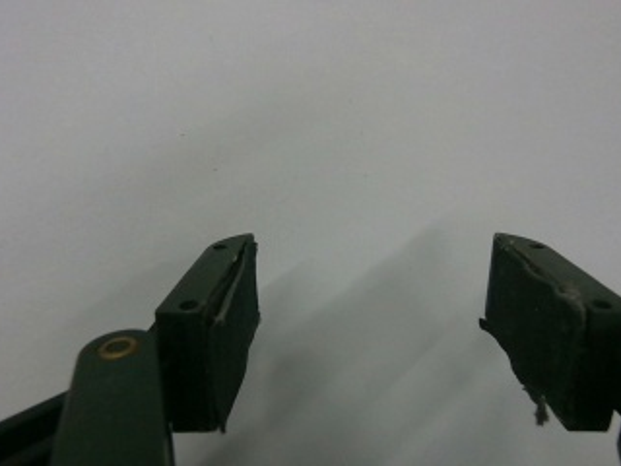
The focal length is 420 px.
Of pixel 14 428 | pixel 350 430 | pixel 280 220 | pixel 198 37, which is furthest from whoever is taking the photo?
pixel 198 37

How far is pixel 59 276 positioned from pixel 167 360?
0.07 meters

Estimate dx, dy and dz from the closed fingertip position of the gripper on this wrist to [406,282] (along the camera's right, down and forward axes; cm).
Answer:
(1.2, 0.7, 1.3)

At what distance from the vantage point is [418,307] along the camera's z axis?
0.405ft

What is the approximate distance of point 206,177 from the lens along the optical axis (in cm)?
13.7

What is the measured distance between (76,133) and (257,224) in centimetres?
6.7

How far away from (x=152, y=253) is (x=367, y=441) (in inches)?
3.17

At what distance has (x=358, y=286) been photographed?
0.12 metres

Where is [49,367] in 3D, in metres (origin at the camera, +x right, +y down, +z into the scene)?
(-0.068, 0.035, 0.115)

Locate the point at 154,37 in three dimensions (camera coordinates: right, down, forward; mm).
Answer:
(-57, -71, 158)

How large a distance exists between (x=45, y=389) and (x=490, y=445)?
118 millimetres

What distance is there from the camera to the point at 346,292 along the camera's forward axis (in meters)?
0.12

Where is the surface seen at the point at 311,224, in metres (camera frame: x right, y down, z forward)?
(0.001, -0.003, 0.132)

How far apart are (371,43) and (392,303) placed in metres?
0.10

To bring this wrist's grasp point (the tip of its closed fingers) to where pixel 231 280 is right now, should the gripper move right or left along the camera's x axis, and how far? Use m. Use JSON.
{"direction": "left", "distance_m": 0.033}

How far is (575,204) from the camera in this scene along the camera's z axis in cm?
13.9

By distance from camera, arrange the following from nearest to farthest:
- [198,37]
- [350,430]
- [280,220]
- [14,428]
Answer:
[14,428] < [350,430] < [280,220] < [198,37]

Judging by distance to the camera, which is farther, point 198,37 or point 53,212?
point 198,37

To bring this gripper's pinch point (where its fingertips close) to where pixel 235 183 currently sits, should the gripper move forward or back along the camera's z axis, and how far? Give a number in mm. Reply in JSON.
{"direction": "forward", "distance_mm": 24}

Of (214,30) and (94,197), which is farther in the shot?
(214,30)

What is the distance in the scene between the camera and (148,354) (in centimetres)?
6.5

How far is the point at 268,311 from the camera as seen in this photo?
12.2cm

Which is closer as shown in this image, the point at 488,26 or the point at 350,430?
the point at 350,430

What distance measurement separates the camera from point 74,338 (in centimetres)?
11.8

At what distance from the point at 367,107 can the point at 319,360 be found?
0.290ft

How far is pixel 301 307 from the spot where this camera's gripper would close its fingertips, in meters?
0.03

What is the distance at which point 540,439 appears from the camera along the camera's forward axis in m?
0.11
